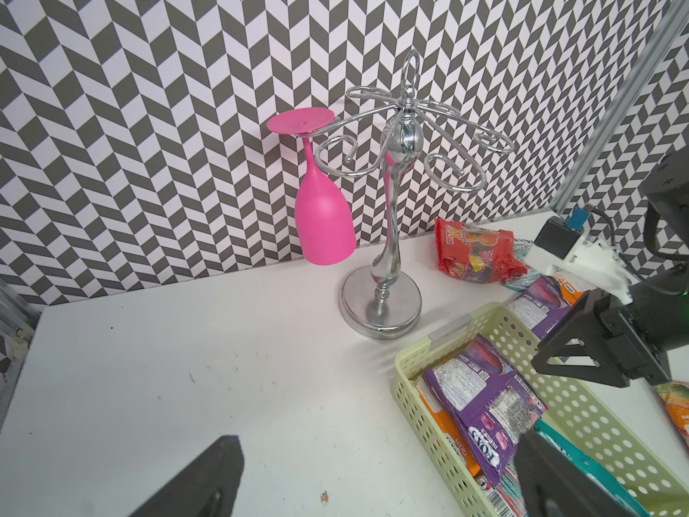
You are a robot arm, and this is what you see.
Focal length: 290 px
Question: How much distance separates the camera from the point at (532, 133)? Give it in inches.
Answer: ~24.0 inches

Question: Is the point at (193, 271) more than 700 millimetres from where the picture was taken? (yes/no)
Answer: No

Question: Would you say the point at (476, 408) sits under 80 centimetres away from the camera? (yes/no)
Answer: Yes

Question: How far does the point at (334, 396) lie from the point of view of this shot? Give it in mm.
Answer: ~402 millimetres

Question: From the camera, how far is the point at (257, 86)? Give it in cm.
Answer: ~39.6 centimetres

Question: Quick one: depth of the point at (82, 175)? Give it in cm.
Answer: ~39.9 centimetres

